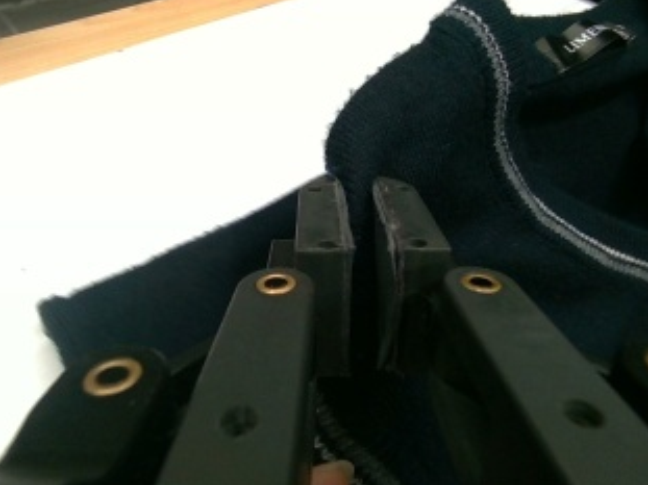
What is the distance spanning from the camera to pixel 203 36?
1.148 ft

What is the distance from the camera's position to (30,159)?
253 mm

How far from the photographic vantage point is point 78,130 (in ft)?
0.890

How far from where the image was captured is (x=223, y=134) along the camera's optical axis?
0.279 m

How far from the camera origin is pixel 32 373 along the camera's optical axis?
179 mm

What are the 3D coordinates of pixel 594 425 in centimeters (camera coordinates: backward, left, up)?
(-5.2, -3.2, -2.2)

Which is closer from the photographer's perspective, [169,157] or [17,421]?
[17,421]

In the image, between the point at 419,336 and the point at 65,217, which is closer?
the point at 419,336

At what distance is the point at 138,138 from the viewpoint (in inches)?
10.67

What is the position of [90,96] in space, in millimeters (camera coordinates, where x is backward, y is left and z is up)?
(-292, 150, 94)

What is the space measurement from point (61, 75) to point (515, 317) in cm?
33.6

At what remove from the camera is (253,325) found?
0.225 ft

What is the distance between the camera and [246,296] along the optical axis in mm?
76

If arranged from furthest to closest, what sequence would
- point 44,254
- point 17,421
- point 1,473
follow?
point 44,254 → point 17,421 → point 1,473

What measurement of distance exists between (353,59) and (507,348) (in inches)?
12.67

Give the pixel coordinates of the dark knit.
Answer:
(563, 171)

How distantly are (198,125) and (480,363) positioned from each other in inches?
10.08

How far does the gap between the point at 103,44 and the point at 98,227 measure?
0.190 m
